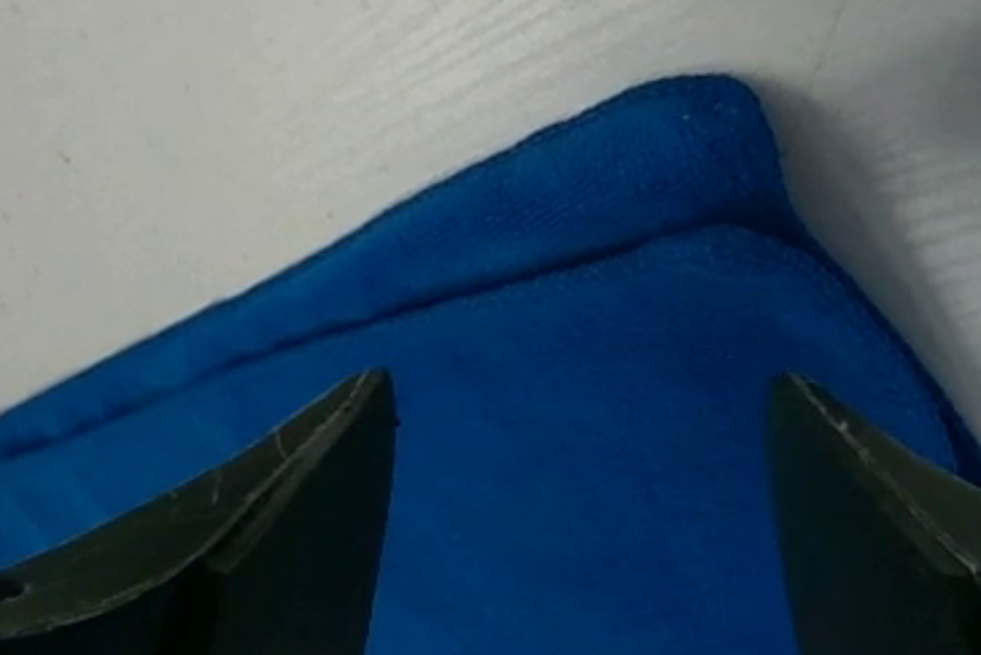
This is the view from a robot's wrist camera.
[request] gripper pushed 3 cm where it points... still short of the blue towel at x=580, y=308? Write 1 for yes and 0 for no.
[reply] 1
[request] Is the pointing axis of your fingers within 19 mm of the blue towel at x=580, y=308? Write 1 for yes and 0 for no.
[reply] 0
